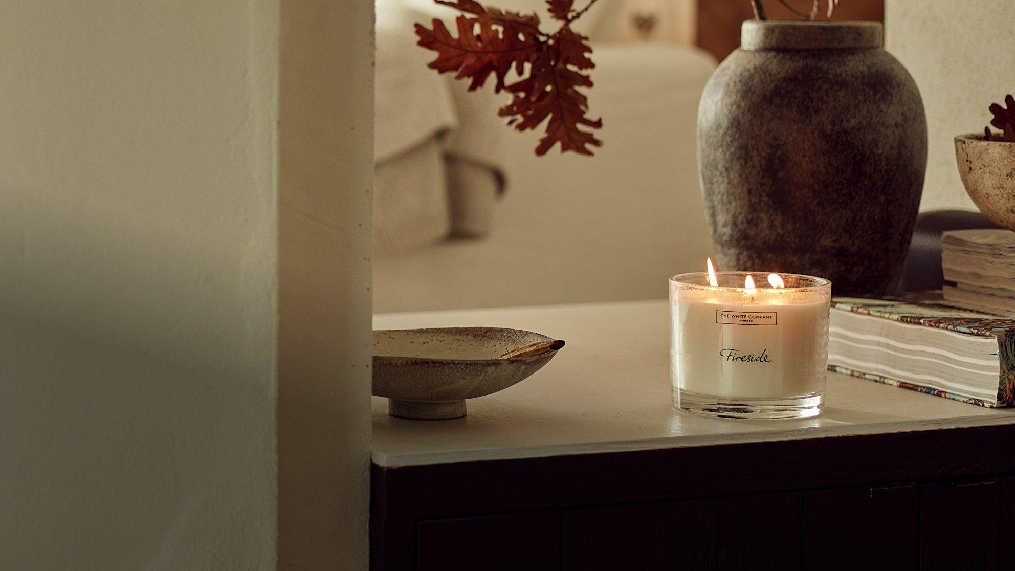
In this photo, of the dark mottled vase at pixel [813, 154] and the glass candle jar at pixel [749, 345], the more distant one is the dark mottled vase.
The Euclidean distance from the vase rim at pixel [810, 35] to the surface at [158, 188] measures 0.7 meters.
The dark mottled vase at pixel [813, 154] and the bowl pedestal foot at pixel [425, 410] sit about 0.5 meters from each other.
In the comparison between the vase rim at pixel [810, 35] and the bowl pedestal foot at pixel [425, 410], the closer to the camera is the bowl pedestal foot.
